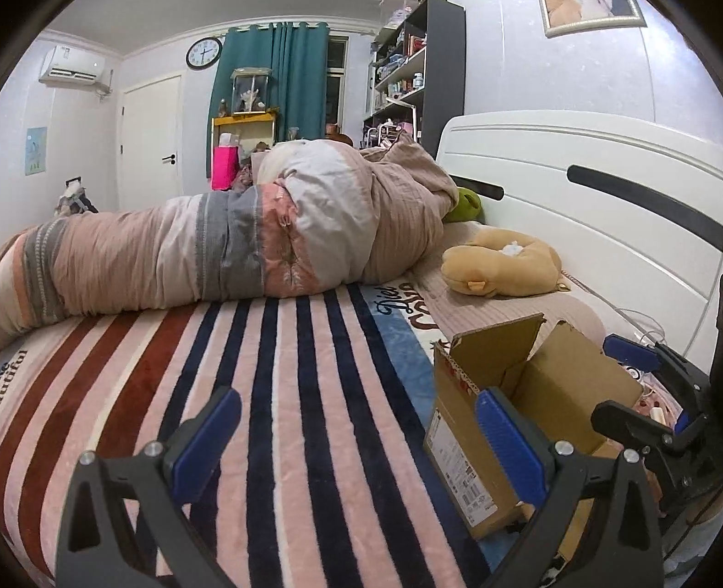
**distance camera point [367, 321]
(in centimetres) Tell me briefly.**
Looking through the camera, point [367, 321] is about 58.2 centimetres away.

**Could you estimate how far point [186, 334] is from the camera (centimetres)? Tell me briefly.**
In camera coordinates, point [186, 334] has a depth of 48.7 centimetres.

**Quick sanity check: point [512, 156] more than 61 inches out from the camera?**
No

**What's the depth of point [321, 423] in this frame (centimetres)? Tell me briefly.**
Looking through the camera, point [321, 423] is about 34.1 centimetres away.

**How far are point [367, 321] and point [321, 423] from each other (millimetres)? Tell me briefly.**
Measured in 3D, the distance from point [367, 321] to point [321, 423] is 274 millimetres.

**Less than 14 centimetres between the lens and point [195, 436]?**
Yes

